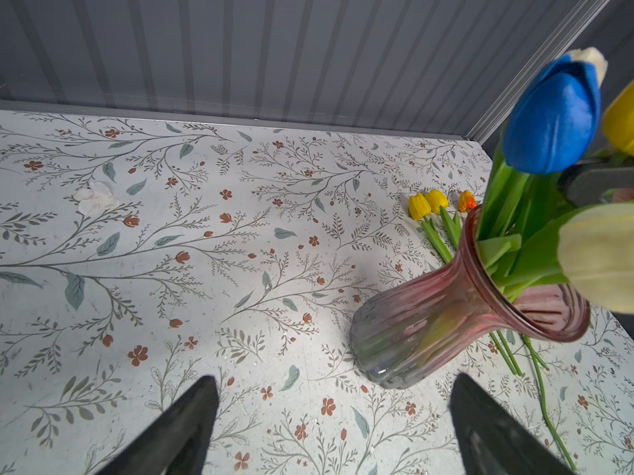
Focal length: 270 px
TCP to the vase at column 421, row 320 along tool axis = 4.4 in.
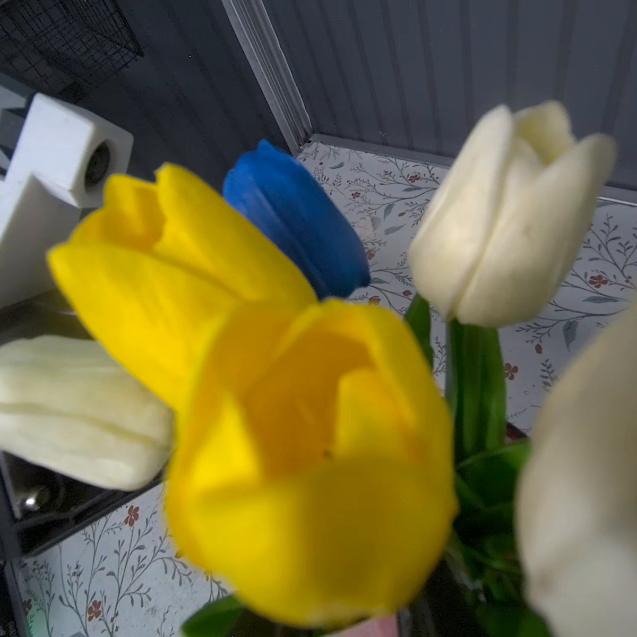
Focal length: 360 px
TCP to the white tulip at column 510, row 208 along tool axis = 0.4 in.
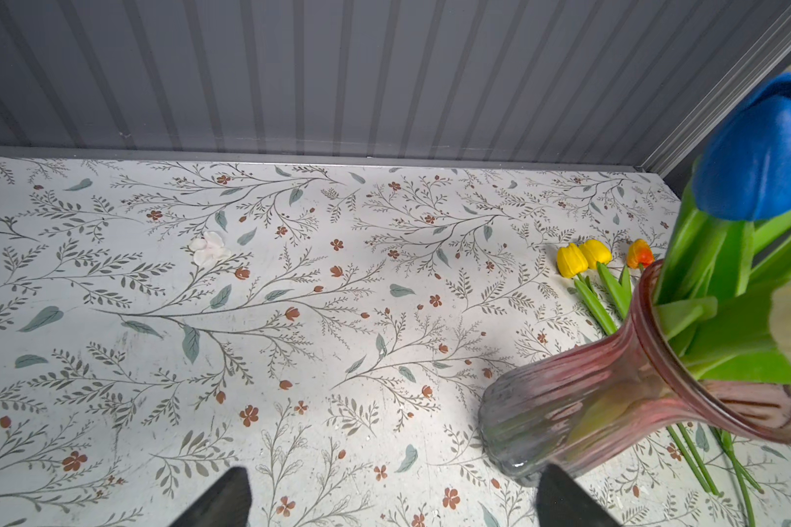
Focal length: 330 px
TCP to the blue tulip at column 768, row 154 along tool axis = 2.1 in.
